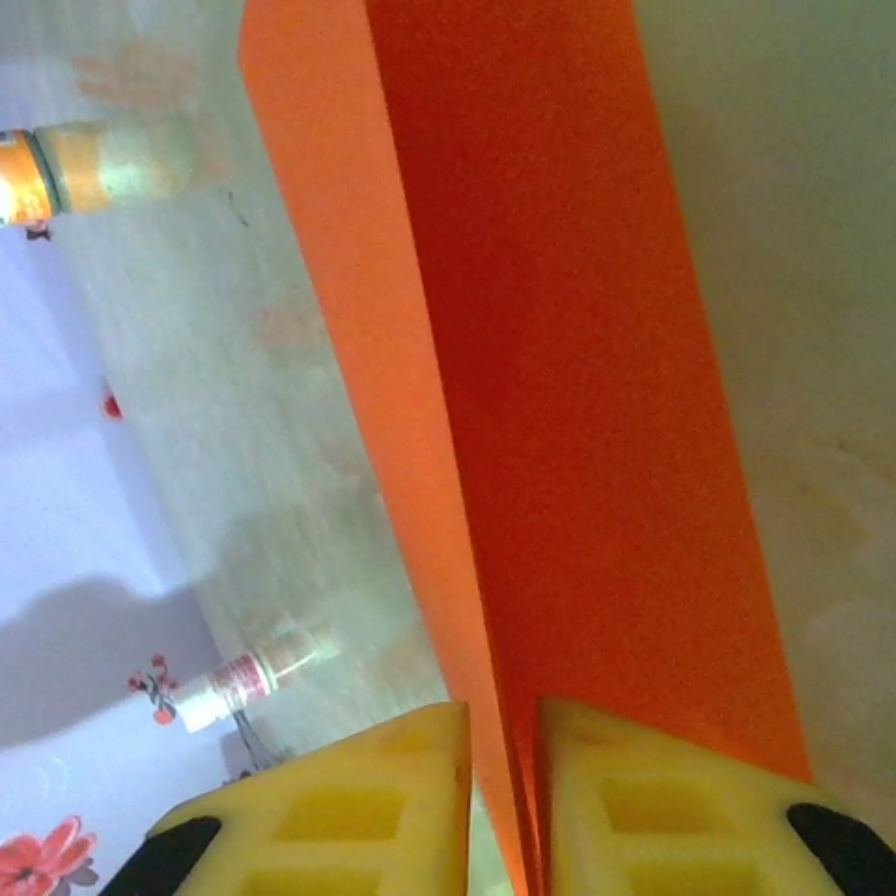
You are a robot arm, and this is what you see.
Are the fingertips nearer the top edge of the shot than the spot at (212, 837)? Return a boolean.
true
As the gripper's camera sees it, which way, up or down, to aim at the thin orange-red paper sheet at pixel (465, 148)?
up
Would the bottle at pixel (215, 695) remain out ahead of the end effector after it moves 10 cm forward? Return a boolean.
true
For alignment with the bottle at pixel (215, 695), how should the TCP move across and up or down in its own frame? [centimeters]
16.2 cm to the left, 23.7 cm down
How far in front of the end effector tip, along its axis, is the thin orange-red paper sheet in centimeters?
1.7 cm
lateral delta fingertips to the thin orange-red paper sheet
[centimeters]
0.4 cm to the left
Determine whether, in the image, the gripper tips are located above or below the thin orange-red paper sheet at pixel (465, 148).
below
